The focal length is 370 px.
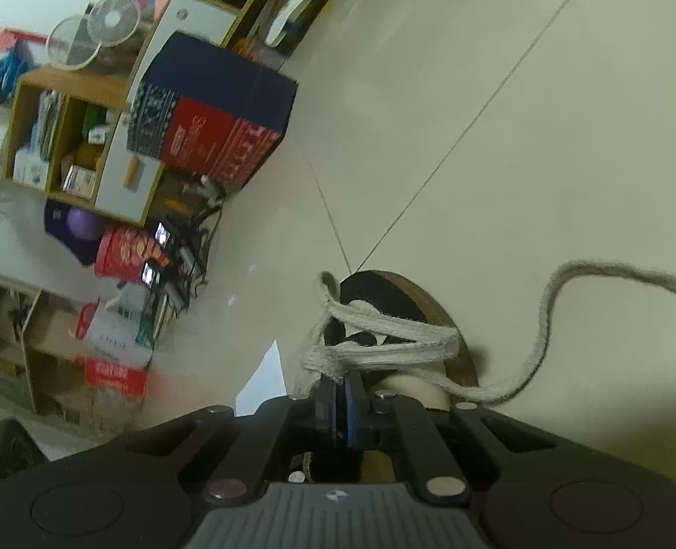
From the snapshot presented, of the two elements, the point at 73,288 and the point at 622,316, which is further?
the point at 73,288

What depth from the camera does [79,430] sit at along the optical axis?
183.6 centimetres

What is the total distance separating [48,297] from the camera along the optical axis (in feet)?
5.030

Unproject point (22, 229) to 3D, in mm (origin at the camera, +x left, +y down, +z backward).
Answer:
(1471, -232, -1247)

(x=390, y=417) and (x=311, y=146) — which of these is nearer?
(x=390, y=417)

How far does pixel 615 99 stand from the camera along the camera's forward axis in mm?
147

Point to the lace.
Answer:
(370,341)

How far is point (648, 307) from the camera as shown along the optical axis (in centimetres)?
11.7

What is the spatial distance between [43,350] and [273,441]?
2.019 m

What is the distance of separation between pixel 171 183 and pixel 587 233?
125.3cm

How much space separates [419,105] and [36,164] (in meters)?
1.245

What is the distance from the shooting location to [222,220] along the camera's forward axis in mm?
900

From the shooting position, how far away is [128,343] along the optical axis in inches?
59.34

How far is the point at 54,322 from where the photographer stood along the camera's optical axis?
1.521 metres

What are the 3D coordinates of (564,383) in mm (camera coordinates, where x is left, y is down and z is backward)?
(-105, 49, -142)

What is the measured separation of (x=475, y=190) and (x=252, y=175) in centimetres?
62.7

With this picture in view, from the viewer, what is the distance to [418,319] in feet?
0.669

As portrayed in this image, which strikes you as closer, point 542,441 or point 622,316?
point 542,441
